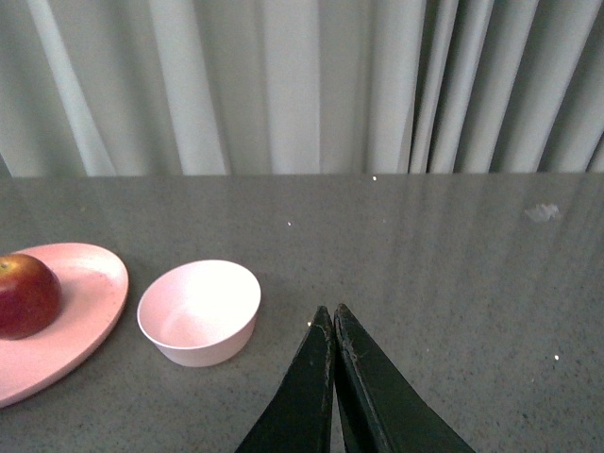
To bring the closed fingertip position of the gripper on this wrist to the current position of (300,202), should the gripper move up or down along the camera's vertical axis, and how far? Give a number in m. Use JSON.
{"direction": "up", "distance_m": 0.070}

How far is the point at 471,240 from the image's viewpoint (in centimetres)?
52.6

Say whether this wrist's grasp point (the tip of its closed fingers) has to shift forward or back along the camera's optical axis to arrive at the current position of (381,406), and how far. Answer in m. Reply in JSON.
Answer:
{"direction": "back", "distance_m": 0.035}

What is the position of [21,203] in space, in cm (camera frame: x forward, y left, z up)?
(62.6, 47.3, 4.7)

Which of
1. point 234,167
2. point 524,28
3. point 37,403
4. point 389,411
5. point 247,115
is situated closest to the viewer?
point 389,411

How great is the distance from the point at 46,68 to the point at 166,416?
612 mm

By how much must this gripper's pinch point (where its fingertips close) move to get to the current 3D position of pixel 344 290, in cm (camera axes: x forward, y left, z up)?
(34.1, -4.2, -4.7)

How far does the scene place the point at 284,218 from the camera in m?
0.579

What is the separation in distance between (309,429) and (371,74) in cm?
63.0

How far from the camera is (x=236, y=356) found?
36.6 cm

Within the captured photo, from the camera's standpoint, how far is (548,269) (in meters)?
0.472

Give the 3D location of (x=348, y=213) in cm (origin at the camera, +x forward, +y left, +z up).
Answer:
(58.9, -7.2, 2.7)

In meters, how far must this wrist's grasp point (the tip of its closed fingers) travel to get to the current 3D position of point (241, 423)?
0.258

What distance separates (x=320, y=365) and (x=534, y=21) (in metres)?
0.682

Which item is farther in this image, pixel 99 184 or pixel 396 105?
pixel 99 184

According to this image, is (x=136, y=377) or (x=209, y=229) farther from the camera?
(x=209, y=229)

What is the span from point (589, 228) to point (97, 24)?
800 mm

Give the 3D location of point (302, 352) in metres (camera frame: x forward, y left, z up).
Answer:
(0.079, 0.000, -0.026)

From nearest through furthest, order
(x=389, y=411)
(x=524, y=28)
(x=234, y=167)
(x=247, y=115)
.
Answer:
1. (x=389, y=411)
2. (x=524, y=28)
3. (x=247, y=115)
4. (x=234, y=167)

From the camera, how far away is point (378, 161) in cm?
68.7

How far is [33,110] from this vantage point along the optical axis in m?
0.677

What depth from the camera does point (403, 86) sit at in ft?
1.930

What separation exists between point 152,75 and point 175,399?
0.535 m

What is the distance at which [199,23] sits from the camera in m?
0.575

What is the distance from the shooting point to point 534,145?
0.655m

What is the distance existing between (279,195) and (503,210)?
362 millimetres

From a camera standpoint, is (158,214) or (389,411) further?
(158,214)
